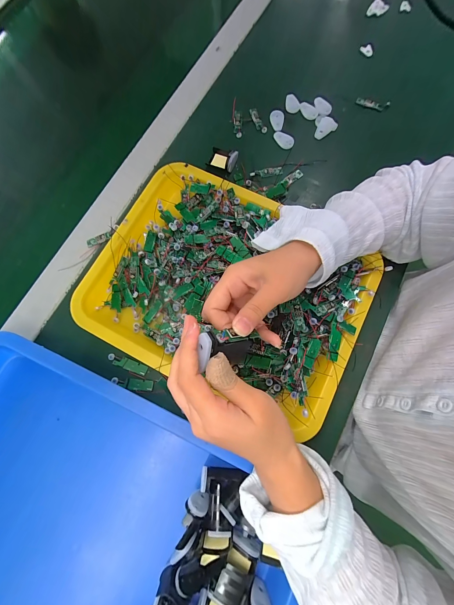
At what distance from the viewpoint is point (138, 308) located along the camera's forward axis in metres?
0.32

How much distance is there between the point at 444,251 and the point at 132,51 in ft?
4.41

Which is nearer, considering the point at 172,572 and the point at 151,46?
the point at 172,572

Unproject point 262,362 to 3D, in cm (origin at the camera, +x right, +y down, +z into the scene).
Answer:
(3.8, 6.5, 27.2)

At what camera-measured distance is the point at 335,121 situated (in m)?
0.40

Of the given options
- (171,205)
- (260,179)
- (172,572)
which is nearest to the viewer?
(172,572)

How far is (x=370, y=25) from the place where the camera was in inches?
18.66

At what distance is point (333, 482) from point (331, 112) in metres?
0.51

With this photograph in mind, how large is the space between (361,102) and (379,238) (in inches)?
12.04

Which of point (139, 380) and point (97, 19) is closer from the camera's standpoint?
point (139, 380)

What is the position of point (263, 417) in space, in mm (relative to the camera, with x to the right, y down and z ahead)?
(27, 84, 182)

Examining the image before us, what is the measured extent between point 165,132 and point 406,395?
0.66m

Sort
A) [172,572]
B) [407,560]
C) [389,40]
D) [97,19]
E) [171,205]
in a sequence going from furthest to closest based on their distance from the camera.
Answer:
[97,19] → [389,40] → [171,205] → [172,572] → [407,560]

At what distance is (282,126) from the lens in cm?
40.1

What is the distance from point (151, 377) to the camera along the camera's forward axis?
31.5cm

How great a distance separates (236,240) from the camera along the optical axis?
0.31 m

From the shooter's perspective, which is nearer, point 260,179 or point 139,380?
point 139,380

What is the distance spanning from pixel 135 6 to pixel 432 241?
1.24m

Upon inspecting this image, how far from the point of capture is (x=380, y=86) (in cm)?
49.4

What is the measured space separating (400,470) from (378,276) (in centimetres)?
20.2

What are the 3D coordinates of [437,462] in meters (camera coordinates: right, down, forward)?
(0.171, 0.130, 0.203)

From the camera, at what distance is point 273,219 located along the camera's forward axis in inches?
12.82

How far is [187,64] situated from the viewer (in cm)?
104.1
